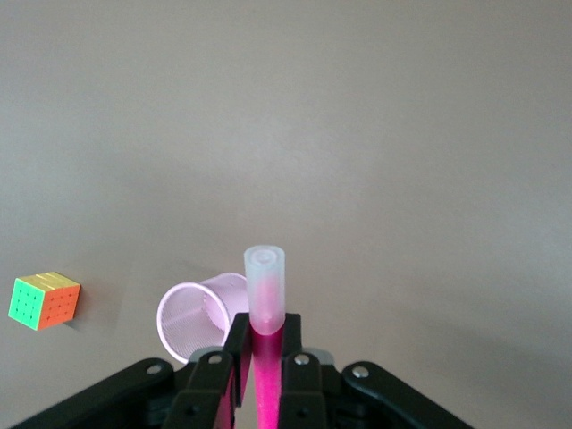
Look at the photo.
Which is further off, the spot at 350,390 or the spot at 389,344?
I think the spot at 389,344.

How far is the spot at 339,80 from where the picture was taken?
I'd say 41.9 centimetres.

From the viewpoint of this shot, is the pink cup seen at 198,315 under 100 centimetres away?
Yes

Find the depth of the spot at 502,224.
37.0 centimetres.

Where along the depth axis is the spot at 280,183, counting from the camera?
Maybe 44.3 centimetres.

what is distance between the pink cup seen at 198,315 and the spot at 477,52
Just about 45.4 centimetres.

